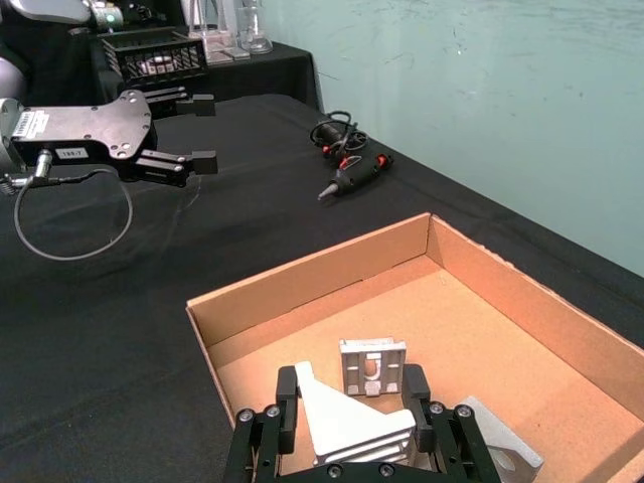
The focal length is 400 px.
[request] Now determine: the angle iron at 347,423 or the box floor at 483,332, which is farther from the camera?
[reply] The box floor.
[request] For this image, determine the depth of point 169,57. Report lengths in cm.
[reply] ~101cm.
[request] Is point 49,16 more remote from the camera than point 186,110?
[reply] Yep.
